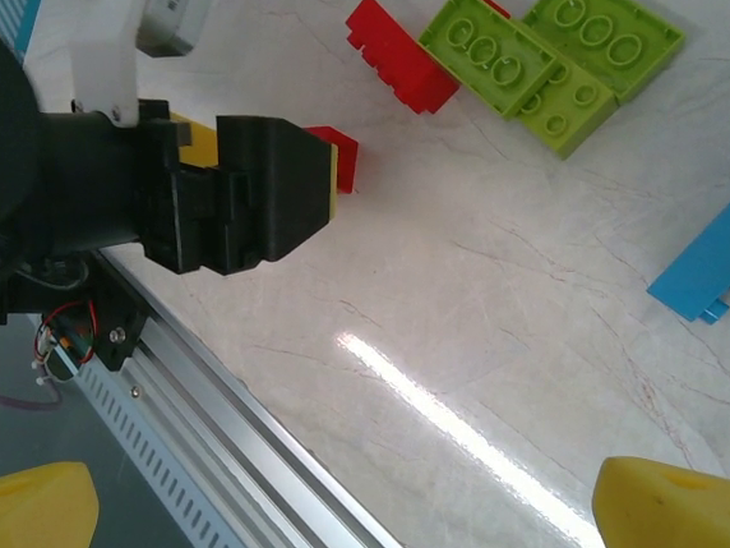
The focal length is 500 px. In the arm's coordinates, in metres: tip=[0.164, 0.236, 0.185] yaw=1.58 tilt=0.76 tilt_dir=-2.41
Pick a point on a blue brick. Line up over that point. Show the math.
Blue brick: pixel (714, 266)
Spot straight below the gripper: (535, 393)
Error right in the image ~ 0.069 m
Error up in the image ~ 0.051 m
Image right, in the arm's axes = (cos(yaw), sin(yaw)) = (cos(1.58), sin(1.58)) = (-0.009, 1.000)
Image up, in the arm's axes = (-sin(yaw), cos(yaw)) = (-1.000, -0.009)
Move = error right * image right + error up * image up = 0.069 * (-0.009, 1.000) + 0.051 * (-1.000, -0.009) = (-0.052, 0.069) m
Target = tip + move = (0.164, 0.236) + (-0.052, 0.069) = (0.112, 0.305) m
Distance to move = sqrt((-0.052)**2 + 0.069**2) = 0.086 m
Lined up before moving (within 0.02 m)? 0.086 >= 0.02, so no
